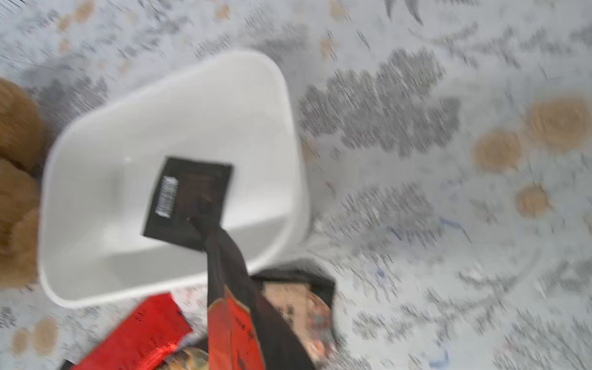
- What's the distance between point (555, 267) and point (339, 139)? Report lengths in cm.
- Approximately 16.8 centimeters.
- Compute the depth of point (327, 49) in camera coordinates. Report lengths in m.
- 0.314 meters.
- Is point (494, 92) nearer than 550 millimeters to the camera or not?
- Yes.
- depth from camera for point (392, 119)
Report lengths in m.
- Somewhere near 0.276 meters.
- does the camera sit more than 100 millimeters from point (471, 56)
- Yes.
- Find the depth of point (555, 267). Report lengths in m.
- I'd estimate 0.215 meters.
